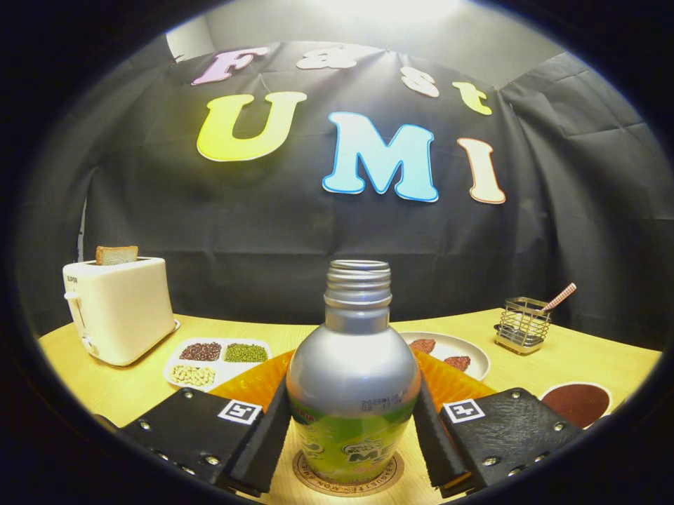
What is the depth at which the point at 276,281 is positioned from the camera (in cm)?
52.1

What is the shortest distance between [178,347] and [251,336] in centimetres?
14.8

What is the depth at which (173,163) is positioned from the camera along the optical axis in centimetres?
47.4

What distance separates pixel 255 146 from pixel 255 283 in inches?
15.56

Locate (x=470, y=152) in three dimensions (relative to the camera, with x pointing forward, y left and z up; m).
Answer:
(0.621, -0.443, 0.401)

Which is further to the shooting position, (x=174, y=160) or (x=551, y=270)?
(x=551, y=270)

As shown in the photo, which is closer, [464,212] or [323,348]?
[323,348]

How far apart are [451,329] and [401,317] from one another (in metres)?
0.158

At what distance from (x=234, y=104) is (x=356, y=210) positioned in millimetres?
542

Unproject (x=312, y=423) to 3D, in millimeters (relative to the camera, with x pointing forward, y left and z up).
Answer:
(80, 14, -94)

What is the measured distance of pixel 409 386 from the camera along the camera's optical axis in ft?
0.270

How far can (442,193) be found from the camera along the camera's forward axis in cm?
59.4

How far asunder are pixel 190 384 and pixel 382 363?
10.56 inches

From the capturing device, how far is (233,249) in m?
0.508

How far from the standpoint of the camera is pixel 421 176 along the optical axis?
58.2cm

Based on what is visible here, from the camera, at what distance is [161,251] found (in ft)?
1.567

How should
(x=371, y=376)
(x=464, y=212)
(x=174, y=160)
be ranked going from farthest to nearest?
1. (x=464, y=212)
2. (x=174, y=160)
3. (x=371, y=376)

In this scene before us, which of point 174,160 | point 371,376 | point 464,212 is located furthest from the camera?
point 464,212

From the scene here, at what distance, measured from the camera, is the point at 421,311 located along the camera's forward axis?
578mm

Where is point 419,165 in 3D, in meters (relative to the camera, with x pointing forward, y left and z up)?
(0.582, -0.229, 0.288)

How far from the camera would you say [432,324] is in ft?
1.556

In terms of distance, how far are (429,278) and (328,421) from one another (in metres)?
0.566
